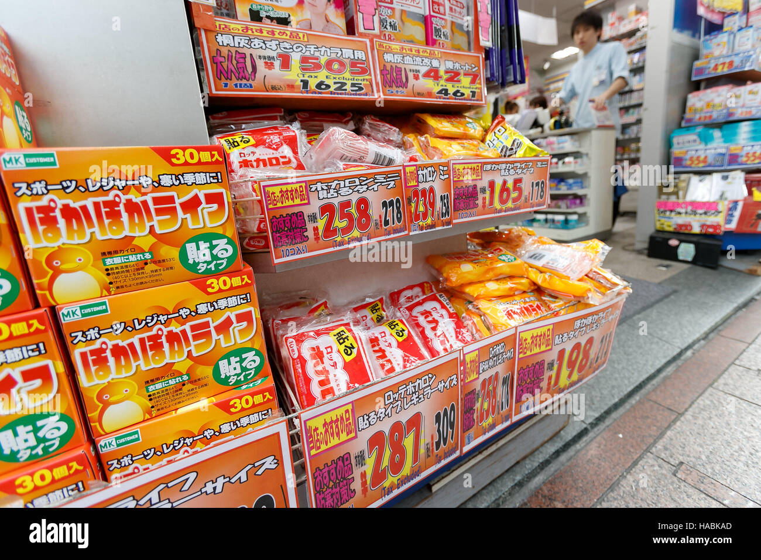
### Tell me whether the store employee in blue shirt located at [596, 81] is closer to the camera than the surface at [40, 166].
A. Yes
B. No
B

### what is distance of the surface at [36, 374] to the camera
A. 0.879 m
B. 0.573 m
B

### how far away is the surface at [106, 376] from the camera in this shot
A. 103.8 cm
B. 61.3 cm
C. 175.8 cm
B

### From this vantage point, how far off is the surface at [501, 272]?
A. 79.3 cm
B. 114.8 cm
B

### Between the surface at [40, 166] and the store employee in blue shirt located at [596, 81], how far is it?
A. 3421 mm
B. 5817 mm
A

